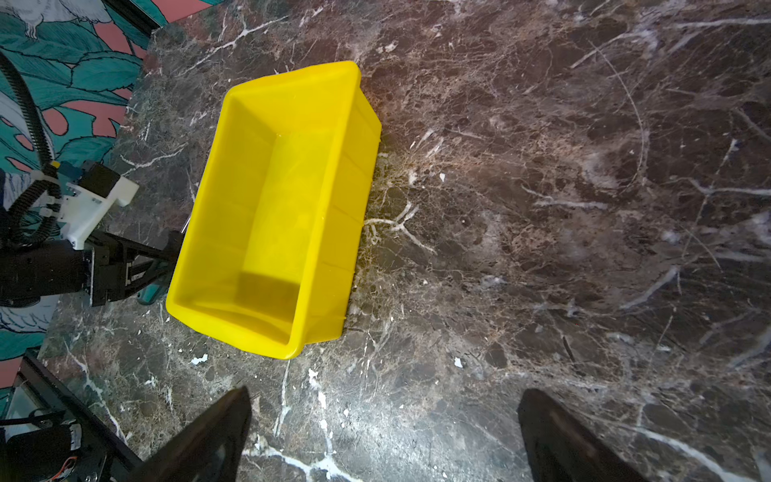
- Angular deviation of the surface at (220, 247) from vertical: 0 degrees
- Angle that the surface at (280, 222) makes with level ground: 5 degrees
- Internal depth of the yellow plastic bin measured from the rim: 7.0cm
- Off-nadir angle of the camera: 28 degrees
